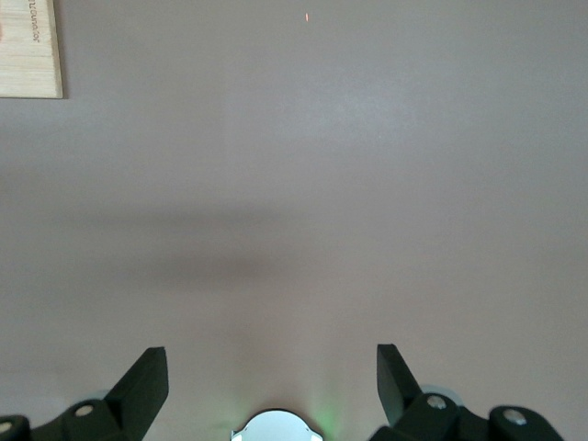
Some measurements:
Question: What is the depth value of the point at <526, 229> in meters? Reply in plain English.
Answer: The distance between the lens and the point at <526, 229> is 0.646 m.

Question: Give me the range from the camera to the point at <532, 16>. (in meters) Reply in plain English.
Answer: The point at <532, 16> appears at a camera distance of 0.576 m.

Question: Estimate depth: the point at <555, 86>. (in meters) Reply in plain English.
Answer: Measured from the camera, the point at <555, 86> is 0.597 m away.

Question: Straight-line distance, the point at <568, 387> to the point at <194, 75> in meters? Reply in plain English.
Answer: The 3D distance between the point at <568, 387> and the point at <194, 75> comes to 0.930 m.

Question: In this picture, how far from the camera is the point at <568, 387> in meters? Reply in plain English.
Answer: In camera coordinates, the point at <568, 387> has a depth of 0.708 m.

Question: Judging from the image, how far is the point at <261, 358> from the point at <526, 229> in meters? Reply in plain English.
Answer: The distance from the point at <261, 358> to the point at <526, 229> is 0.558 m.

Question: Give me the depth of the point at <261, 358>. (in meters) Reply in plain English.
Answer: The depth of the point at <261, 358> is 0.701 m.

